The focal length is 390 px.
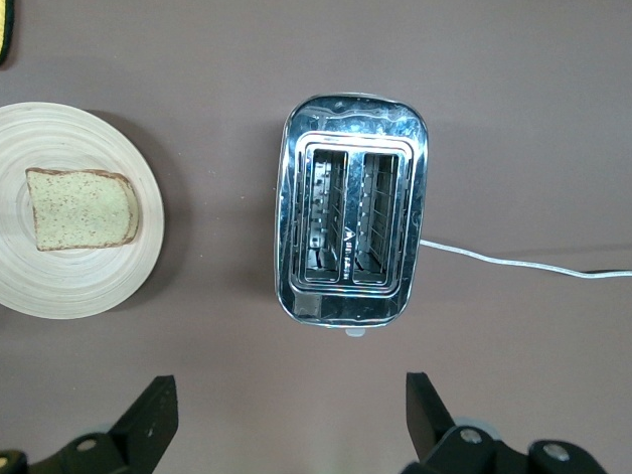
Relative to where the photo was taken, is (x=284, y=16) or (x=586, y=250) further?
(x=586, y=250)

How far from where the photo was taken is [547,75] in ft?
1.842

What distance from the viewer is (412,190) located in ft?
1.347

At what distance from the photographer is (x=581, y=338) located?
0.637 metres

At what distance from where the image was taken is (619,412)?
0.664 metres

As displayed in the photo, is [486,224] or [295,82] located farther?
[486,224]

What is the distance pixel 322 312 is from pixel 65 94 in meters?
0.478

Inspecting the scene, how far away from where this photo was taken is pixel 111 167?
0.546 metres

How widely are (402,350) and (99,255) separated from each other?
0.493 meters

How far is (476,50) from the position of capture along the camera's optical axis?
0.553m

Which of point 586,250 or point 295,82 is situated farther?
point 586,250

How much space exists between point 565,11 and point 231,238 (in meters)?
0.579

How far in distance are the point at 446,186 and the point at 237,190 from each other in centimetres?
31.4

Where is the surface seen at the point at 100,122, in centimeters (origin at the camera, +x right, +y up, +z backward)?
(-28.8, 15.3, -51.7)

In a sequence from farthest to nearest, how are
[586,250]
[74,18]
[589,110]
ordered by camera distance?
1. [586,250]
2. [589,110]
3. [74,18]

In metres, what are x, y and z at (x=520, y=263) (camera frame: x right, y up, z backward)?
(0.323, -0.041, -0.610)

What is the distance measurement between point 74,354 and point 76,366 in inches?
0.83

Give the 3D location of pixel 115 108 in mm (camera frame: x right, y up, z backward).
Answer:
(-288, 185, -556)

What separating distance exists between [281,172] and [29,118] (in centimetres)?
37.8

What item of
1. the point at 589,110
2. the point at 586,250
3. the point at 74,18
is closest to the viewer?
the point at 74,18

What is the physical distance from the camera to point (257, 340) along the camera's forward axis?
623mm

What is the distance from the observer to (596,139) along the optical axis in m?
0.580

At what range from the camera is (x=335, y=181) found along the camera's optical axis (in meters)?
0.463
